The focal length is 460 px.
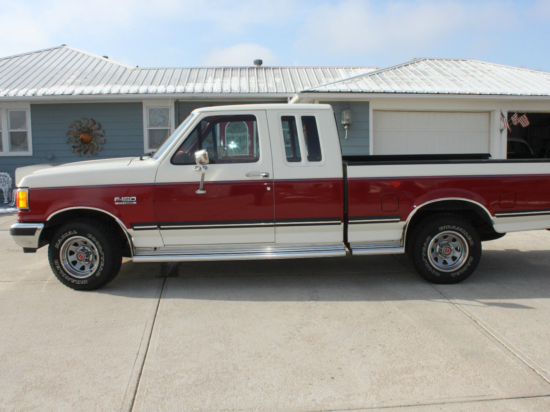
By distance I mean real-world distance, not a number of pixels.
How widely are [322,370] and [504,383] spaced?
4.14 feet

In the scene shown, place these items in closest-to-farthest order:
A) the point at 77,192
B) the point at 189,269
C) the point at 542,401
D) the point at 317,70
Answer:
the point at 542,401 → the point at 77,192 → the point at 189,269 → the point at 317,70

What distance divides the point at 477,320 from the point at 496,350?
616mm

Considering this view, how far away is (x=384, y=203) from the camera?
5.18 metres

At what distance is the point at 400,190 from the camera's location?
5.16 meters

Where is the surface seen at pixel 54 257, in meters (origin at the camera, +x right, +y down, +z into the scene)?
(-2.44, 0.57, 5.21)

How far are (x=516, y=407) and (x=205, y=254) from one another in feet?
10.8

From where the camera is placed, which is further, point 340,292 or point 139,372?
point 340,292

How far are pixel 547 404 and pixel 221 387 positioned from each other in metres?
2.12

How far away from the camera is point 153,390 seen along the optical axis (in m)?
3.18

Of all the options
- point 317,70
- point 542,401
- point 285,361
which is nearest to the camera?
point 542,401

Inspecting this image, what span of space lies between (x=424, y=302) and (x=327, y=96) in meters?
6.65

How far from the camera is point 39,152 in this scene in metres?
13.2

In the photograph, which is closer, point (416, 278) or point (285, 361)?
point (285, 361)

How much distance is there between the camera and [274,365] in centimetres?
350

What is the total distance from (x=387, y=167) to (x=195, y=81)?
9607mm

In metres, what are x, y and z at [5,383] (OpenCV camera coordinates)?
(-1.89, 1.25, 3.31)

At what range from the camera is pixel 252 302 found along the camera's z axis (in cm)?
487

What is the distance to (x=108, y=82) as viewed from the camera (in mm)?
13291

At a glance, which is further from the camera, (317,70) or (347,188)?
(317,70)

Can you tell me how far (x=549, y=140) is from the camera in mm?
16407

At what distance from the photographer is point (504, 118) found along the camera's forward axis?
37.3 feet

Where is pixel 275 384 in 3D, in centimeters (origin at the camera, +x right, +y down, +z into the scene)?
(0, 124, 323)
